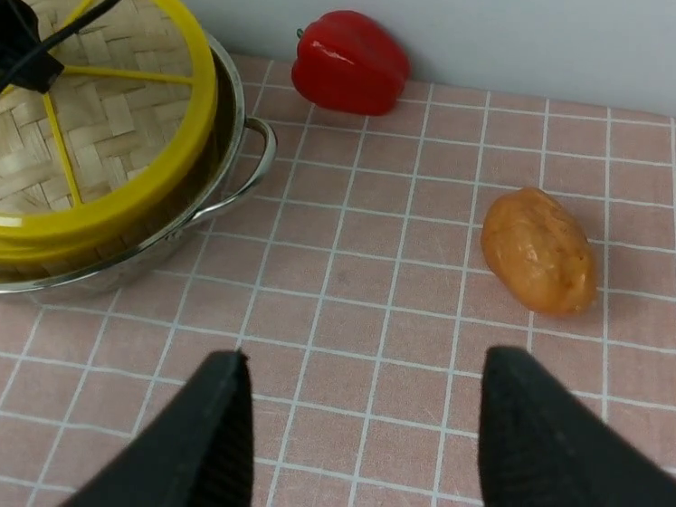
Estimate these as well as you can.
Scanning the image from right to left, is the woven lid passed before the red bell pepper located at x=351, y=66? no
Which way, left or right, should the view swing so the shot moves off the woven lid and onto the red bell pepper located at x=351, y=66? right
